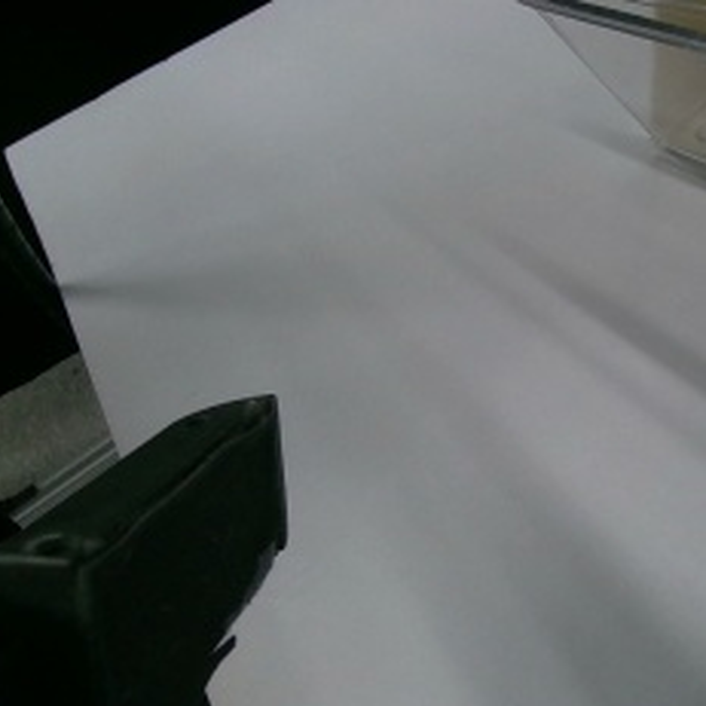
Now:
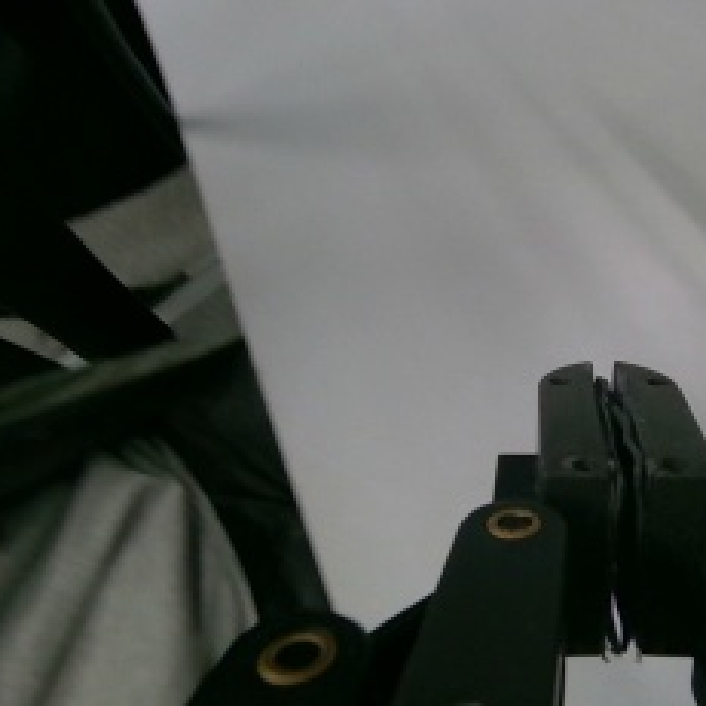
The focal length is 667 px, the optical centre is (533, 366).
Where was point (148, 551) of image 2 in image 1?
out of view
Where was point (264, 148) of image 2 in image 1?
[155, 303]
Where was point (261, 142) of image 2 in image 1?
[152, 298]
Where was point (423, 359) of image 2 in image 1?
[333, 472]
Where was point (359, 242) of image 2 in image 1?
[259, 374]
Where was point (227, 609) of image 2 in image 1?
out of view
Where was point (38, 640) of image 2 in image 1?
out of view
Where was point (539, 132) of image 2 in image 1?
[434, 260]
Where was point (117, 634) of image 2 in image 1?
out of view
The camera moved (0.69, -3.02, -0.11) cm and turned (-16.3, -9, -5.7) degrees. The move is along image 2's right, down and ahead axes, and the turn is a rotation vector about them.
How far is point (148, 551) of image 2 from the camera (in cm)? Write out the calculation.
In image 1: out of view, so can't triangulate
Depth by eye ≈ 32.5 cm
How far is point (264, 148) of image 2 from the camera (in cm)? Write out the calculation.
In image 1: (155, 303)
Lens distortion: small
Corrected for the turn = (155, 303) rotated by (16.3, 9, 5.7) degrees = (278, 80)
Parallax in y = 80 - 148 = -68 px
Pixels from centre = 80 - 366 = -286 px
Depth = (focal length · move down - pixels from centre · move ahead) / parallax = (667 · (-3.02) - (-286) · (-0.11)) / (-68) = (-2014.34 - 31.46) / (-68) = -2045.8 / (-68) = 30.1 cm
